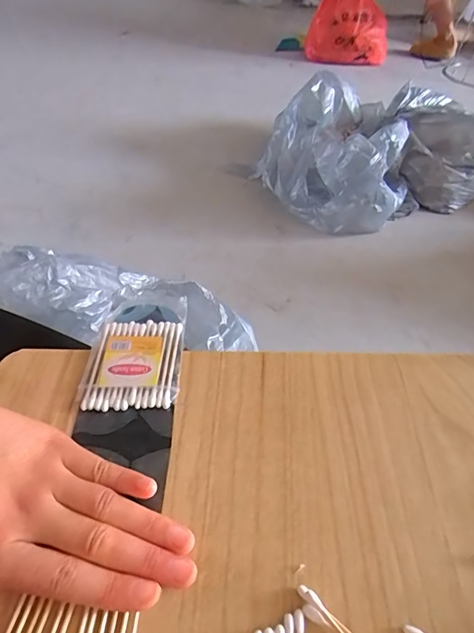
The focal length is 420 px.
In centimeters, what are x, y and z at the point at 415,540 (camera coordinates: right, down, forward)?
(9.7, 12.1, 22.9)

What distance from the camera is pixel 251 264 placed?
113.8 cm

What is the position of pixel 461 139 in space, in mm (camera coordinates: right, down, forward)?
(665, -523, 1253)

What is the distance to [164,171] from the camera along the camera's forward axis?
5.321ft

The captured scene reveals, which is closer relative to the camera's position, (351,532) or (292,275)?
(351,532)

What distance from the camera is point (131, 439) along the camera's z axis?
0.265 metres

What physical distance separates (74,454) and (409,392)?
21.9 centimetres

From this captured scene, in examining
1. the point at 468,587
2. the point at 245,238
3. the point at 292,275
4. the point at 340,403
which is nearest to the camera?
the point at 468,587

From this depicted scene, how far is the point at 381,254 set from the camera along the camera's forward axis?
1195 mm

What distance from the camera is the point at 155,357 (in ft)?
0.986

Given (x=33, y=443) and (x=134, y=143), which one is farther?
(x=134, y=143)

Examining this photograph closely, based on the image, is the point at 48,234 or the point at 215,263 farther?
the point at 48,234

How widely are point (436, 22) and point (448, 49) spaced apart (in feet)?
0.481

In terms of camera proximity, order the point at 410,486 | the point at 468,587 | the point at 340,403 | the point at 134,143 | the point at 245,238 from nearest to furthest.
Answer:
the point at 468,587 < the point at 410,486 < the point at 340,403 < the point at 245,238 < the point at 134,143

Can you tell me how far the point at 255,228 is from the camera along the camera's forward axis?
1.254 m

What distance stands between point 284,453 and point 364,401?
0.067 metres

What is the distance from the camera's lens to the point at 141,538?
0.215m

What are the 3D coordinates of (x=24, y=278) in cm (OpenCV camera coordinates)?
(-33.7, -6.0, 67.0)

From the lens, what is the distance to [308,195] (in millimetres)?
1239

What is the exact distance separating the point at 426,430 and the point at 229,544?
0.469 ft

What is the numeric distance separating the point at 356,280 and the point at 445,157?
514 mm

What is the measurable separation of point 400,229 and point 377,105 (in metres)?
0.453

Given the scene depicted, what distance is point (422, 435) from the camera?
0.888ft
